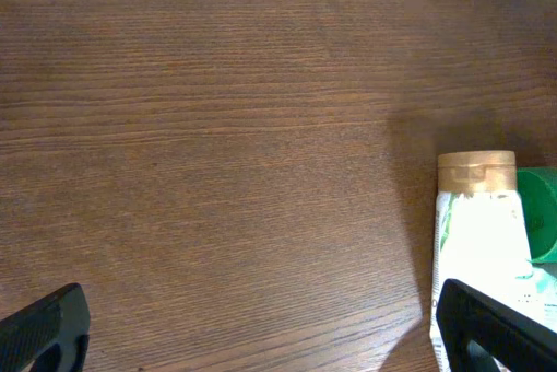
L/R of the gold cap w.r.t. gripper = Right
the gold cap depth along approach from fingertips = 144 mm
